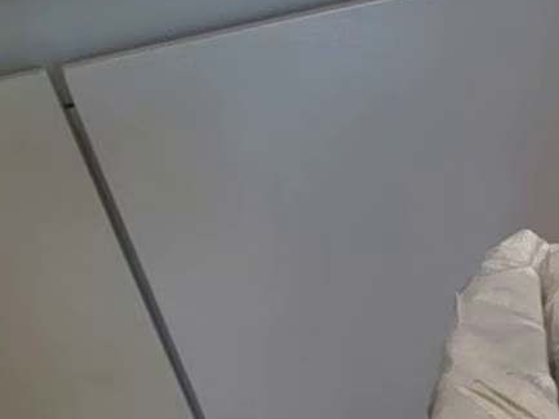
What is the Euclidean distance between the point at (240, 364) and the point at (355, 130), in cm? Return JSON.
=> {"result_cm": 10.7}
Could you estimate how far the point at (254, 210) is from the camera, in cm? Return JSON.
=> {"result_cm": 31.0}
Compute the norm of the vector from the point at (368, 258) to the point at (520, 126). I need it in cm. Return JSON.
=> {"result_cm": 7.7}
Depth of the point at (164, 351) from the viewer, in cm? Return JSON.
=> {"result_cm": 33.1}
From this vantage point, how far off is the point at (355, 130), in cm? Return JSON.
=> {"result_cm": 30.1}
